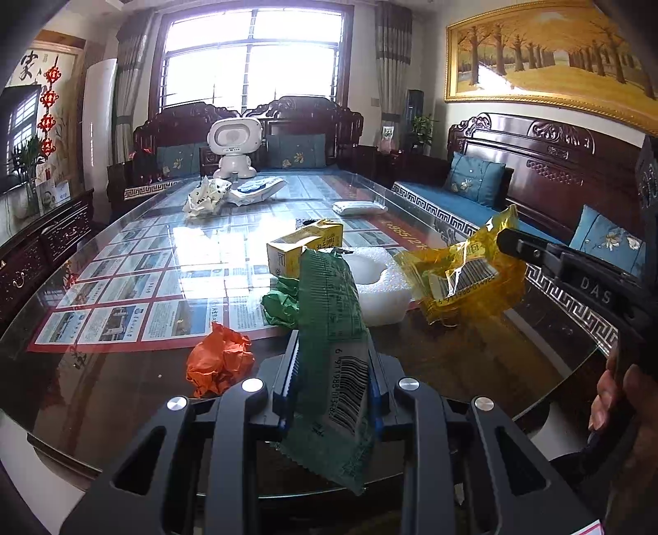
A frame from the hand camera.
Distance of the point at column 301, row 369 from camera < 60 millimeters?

no

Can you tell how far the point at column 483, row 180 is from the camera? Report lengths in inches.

53 inches

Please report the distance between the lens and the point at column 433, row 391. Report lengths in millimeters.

71 millimeters

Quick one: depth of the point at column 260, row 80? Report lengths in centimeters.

186 centimeters

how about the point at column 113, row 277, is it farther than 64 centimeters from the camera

no

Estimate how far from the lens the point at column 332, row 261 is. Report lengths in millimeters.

109 millimeters

